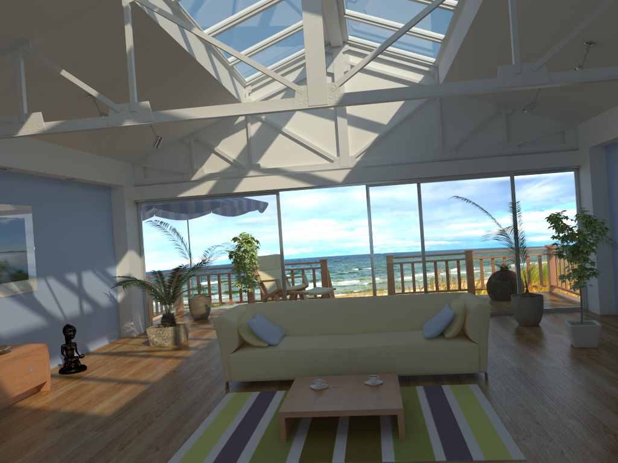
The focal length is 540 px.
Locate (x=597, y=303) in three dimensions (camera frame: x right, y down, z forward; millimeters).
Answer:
(3807, 953, 7070)

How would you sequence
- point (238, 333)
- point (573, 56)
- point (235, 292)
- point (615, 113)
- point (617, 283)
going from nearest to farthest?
1. point (238, 333)
2. point (573, 56)
3. point (615, 113)
4. point (617, 283)
5. point (235, 292)

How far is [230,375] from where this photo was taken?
189 inches

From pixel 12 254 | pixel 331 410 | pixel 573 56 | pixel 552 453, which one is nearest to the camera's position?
pixel 552 453

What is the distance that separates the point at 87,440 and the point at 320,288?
17.2 ft

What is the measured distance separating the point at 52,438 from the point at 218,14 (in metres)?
4.25

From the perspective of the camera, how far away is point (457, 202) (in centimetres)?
757

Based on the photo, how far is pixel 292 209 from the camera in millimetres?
14333

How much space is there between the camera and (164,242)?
8.12m

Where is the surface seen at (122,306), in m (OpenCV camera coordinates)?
(-2.70, 1.09, 7.77)

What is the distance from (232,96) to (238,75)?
35 centimetres

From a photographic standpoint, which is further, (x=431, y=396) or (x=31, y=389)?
(x=31, y=389)

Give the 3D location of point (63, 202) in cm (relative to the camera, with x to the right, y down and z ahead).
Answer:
(-300, -35, 655)

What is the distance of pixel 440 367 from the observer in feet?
14.8

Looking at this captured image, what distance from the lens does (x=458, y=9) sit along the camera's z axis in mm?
5569

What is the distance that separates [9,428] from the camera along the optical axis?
412 centimetres

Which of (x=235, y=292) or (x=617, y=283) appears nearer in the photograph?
(x=617, y=283)

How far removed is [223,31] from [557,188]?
4941 millimetres

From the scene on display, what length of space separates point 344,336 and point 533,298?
2799mm

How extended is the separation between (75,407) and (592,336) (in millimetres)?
4899

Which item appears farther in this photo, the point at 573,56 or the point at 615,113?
the point at 615,113

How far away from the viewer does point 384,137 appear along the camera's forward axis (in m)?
7.70

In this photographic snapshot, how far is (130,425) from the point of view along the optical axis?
4.00 metres
